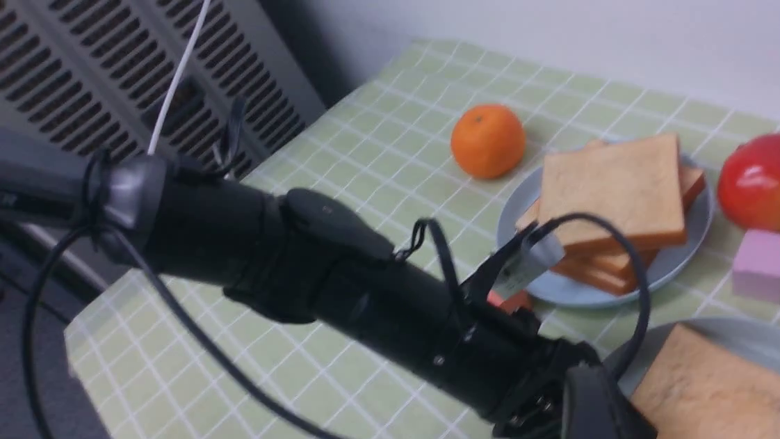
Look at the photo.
From this vantage point, how far off is the orange @ <486, 134>? Reply in plain English. Roughly 625 millimetres.
Teleop here, how wide is the orange @ <486, 134> so I can set the jaws? Reply in plain English. I'd say 75 millimetres.
Measure the plate @ <557, 289> to the orange @ <486, 134>, straight line. Reply in plain English. I'd say 182 millimetres.
